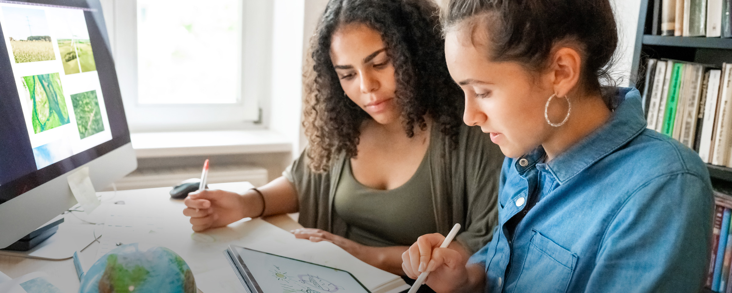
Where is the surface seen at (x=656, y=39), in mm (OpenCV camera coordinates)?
(658, -243, 1152)

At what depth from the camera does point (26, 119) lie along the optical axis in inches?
29.3

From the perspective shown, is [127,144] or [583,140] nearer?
[583,140]

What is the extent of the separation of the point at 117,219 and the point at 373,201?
0.53 meters

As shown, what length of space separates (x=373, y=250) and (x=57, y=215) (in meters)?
0.59

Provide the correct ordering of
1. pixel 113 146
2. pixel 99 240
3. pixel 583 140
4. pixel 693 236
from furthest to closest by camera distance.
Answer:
1. pixel 113 146
2. pixel 99 240
3. pixel 583 140
4. pixel 693 236

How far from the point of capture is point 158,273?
0.47 metres

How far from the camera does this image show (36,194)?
770mm

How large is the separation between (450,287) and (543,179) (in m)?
0.22

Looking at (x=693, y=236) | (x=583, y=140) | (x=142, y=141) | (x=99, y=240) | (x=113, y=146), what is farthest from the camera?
(x=142, y=141)

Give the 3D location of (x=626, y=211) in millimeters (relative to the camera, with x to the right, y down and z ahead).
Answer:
(300, 75, 584)

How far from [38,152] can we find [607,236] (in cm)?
81

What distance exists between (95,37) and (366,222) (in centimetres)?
69

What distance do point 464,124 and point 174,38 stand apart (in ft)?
3.97

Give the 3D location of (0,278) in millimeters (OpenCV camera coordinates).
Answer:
(-496, 179, 690)

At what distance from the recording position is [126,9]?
1740 mm

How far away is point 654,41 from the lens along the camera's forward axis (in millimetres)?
1155

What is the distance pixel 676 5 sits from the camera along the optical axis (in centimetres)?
112

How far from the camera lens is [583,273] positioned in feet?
2.09

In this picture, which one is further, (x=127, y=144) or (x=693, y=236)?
(x=127, y=144)

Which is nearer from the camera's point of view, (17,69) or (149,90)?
(17,69)

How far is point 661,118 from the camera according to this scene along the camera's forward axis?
1.17 metres

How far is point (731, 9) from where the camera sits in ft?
3.35
